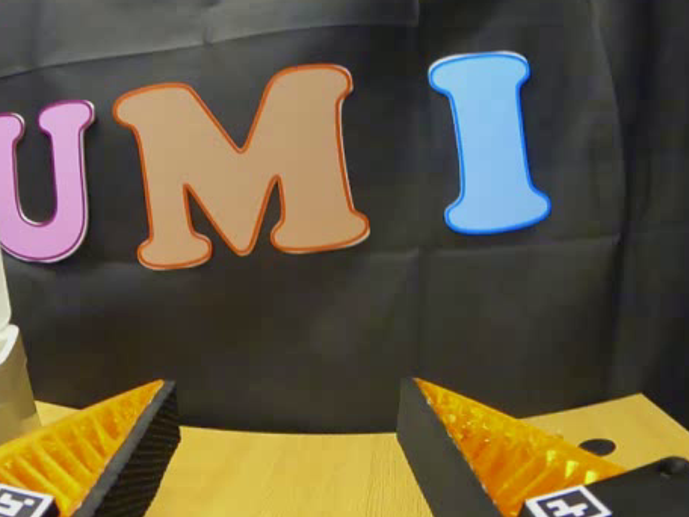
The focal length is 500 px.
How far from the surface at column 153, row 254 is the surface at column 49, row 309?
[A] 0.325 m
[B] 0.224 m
B
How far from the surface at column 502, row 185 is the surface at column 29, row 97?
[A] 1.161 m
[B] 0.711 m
B
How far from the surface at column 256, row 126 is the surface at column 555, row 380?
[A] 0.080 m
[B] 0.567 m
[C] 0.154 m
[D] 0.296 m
B
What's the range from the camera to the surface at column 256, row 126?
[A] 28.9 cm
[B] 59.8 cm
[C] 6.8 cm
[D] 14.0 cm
B
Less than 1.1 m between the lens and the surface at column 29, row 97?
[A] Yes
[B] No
A
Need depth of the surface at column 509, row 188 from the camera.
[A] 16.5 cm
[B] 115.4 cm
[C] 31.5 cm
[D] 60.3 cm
D
